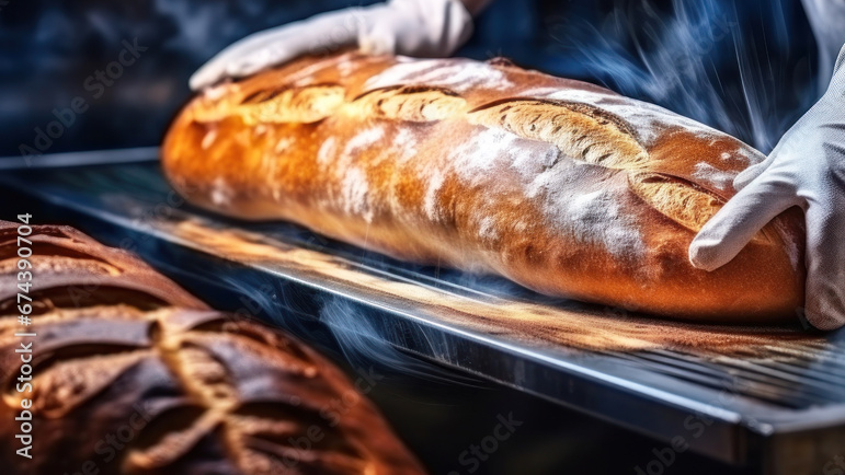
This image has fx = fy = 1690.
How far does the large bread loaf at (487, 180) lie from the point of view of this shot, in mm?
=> 1163 millimetres
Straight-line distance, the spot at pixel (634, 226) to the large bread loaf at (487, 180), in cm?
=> 12.3 centimetres
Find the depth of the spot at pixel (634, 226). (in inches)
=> 43.0 inches
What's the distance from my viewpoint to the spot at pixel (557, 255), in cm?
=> 110.9 centimetres
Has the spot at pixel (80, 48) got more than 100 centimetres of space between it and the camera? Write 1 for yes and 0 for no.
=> 1
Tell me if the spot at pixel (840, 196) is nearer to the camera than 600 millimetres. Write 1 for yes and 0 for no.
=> 0
